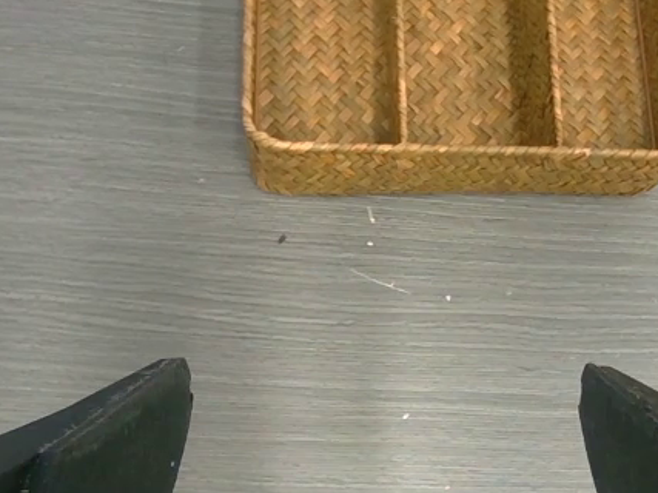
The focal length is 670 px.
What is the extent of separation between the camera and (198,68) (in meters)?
0.42

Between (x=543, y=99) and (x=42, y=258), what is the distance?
296 mm

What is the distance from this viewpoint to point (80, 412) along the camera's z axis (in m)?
0.11

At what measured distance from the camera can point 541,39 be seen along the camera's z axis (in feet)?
1.25

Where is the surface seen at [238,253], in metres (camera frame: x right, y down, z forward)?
(-0.051, 0.005, 0.393)

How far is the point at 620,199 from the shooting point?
405 mm

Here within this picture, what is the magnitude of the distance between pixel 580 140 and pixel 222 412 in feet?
0.89

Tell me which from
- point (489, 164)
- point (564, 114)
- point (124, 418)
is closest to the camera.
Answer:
point (124, 418)

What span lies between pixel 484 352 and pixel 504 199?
0.312ft

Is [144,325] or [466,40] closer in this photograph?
[144,325]

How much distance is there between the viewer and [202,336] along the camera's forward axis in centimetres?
38.0

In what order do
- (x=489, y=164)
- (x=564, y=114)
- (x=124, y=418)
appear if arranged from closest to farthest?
(x=124, y=418) → (x=489, y=164) → (x=564, y=114)

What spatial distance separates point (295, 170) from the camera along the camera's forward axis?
365mm

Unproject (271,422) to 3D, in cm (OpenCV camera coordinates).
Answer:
(-3.1, 9.8, 36.8)

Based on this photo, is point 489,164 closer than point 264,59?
Yes

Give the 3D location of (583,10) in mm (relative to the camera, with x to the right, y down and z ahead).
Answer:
(169, -156, 435)

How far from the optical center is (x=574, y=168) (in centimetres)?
35.9

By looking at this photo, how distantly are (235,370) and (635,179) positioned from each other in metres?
0.26

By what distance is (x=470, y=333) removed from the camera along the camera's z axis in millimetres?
382

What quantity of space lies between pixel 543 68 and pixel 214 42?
19.9 centimetres

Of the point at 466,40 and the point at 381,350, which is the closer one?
the point at 381,350

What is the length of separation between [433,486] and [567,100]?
253 millimetres

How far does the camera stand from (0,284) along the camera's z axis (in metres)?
0.39
